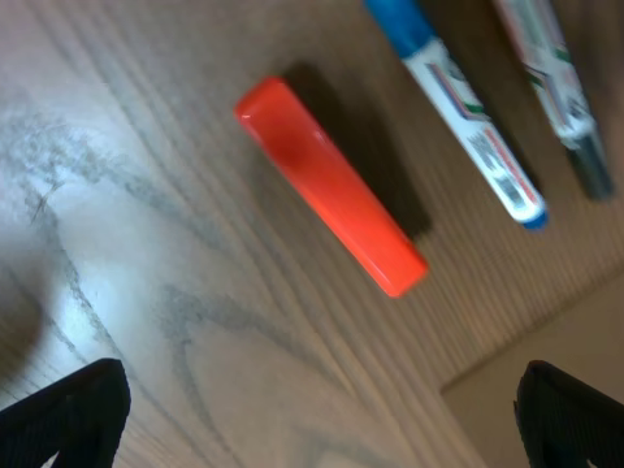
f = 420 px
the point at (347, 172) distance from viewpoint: 15 centimetres
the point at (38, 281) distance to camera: 19 centimetres
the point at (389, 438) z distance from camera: 25 centimetres
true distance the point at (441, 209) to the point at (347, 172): 7 centimetres
